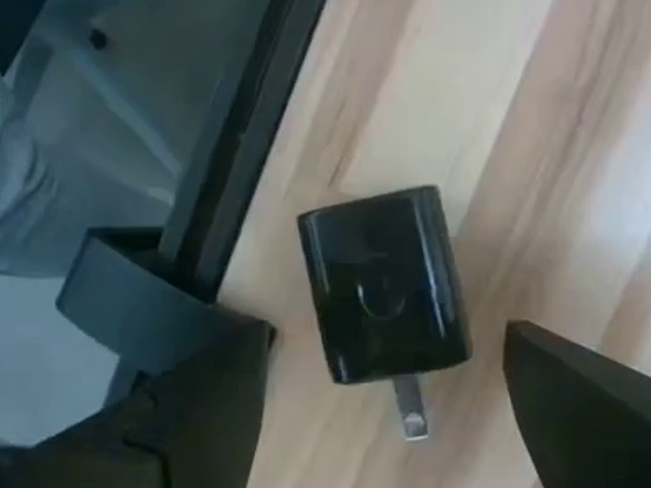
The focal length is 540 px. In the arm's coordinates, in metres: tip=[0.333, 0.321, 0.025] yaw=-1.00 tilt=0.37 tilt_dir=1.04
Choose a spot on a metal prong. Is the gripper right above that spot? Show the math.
Metal prong: at (412, 408)
Spot straight below the gripper: (390, 337)
Error right in the image ≈ 0.005 m
Error up in the image ≈ -0.020 m
Image right, in the arm's axes = (cos(yaw), sin(yaw)) = (cos(-1.00), sin(-1.00)) = (0.540, -0.841)
Image up, in the arm's axes = (-sin(yaw), cos(yaw)) = (0.841, 0.540)
Move = error right × image right + error up × image up = 0.005 × (0.540, -0.841) + (-0.020) × (0.841, 0.540) = (-0.014, -0.015) m
Target = tip + move = (0.333, 0.321) + (-0.014, -0.015) = (0.319, 0.306) m
Distance to move = √((-0.014)² + (-0.015)²) = 0.021 m
Lined up (within 0.02 m)? 0.021 ≥ 0.02, so no
